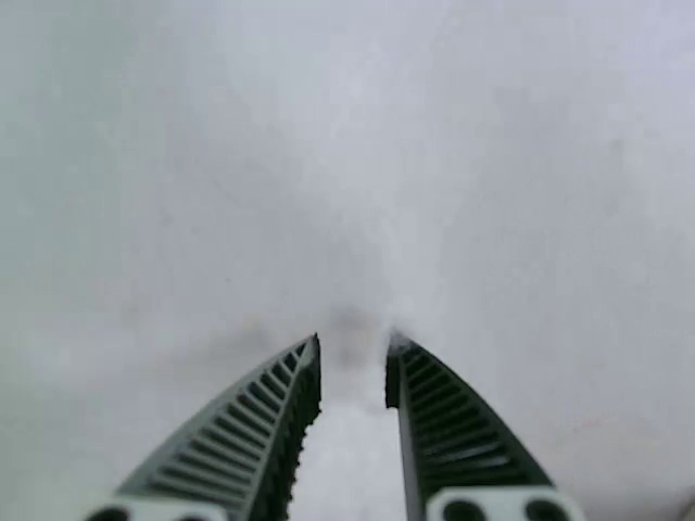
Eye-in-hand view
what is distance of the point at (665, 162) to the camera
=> 135 millimeters
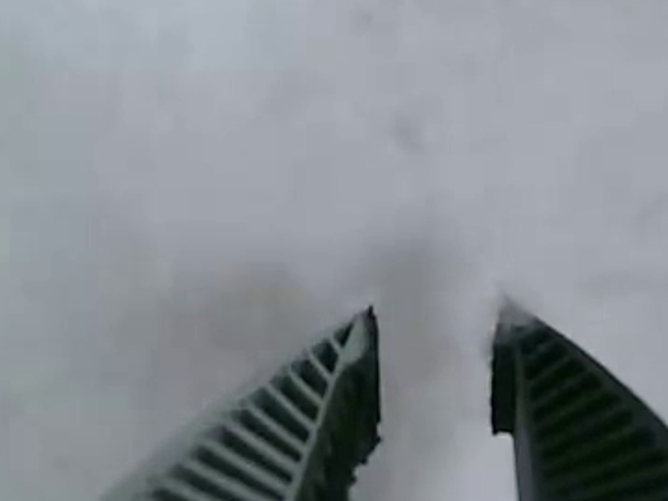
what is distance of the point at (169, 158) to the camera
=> 162 millimeters
